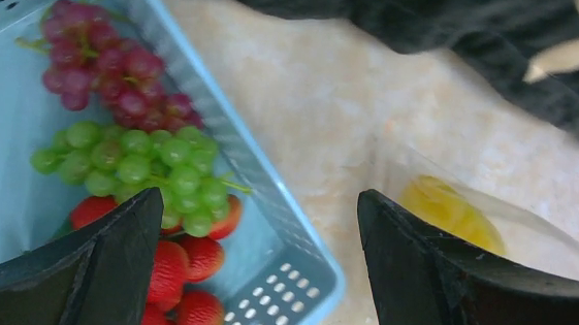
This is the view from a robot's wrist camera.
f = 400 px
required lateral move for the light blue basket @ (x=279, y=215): right
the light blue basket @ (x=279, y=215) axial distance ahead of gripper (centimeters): 7.2
